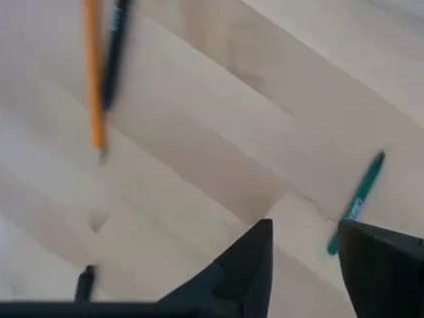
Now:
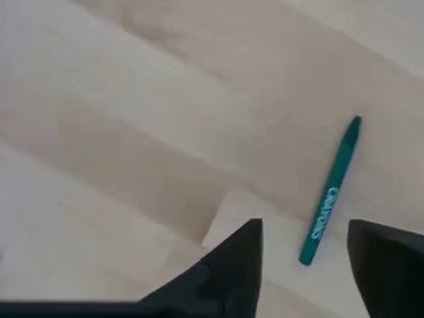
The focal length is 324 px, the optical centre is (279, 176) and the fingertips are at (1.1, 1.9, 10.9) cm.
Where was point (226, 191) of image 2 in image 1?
[279, 193]
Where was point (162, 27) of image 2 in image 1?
[254, 74]
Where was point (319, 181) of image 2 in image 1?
[350, 193]
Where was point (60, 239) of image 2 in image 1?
[151, 213]
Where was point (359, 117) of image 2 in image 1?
[383, 152]
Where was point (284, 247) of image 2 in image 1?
[317, 241]
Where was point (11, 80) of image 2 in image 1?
[144, 95]
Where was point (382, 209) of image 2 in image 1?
[394, 221]
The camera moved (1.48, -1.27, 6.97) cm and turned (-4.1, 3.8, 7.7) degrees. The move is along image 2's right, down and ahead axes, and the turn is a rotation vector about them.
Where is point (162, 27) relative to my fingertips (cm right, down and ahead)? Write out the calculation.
In image 1: (254, 74)
Lens distortion: small
With the camera's turn undone = (254, 74) rotated by (4.1, -3.8, -7.7) degrees = (216, 53)
Shift in x = 216 − 162 = 54 px
Pixels from centre = 216 − 279 = -63 px
Depth = (focal length × move right − pixels from centre × move ahead) / shift = (324 × 1.48 − (-63) × 6.97) / 54 = (479.52 − (-439.11)) / 54 = 918.63 / 54 = 17.0 cm
Right of the camera = (x − centre x) × depth / focal length = (162 − 279) × 17.0 / 324 = -6.1 cm
Down from the camera = (y − centre y) × depth / focal length = (27 − 176) × 17.0 / 324 = -7.8 cm
Offset = (right, down, depth) − fingertips = (-6.1, -7.8, 17.0) − (1.1, 1.9, 10.9) = (-7.2, -9.7, 6.1) cm
If I closed now, would that point be between the fingertips? no
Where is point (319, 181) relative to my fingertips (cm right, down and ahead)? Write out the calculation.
In image 1: (350, 193)
Lens distortion: small
With the camera's turn undone = (350, 193) rotated by (4.1, -3.8, -7.7) degrees = (328, 162)
Shift in y = 162 − 181 = -19 px
Pixels from centre = 162 − 176 = -14 px
Depth = (focal length × move down − pixels from centre × move ahead) / shift = (324 × (-1.27) − (-14) × 6.97) / (-19) = (-411.48 − (-97.58)) / (-19) = -313.9 / (-19) = 16.5 cm
Right of the camera = (x − centre x) × depth / focal length = (319 − 279) × 16.5 / 324 = 2.0 cm
Down from the camera = (y − centre y) × depth / focal length = (181 − 176) × 16.5 / 324 = 0.3 cm
Offset = (right, down, depth) − fingertips = (2.0, 0.3, 16.5) − (1.1, 1.9, 10.9) = (0.9, -1.6, 5.6) cm
If I closed now, would that point be between the fingertips? no
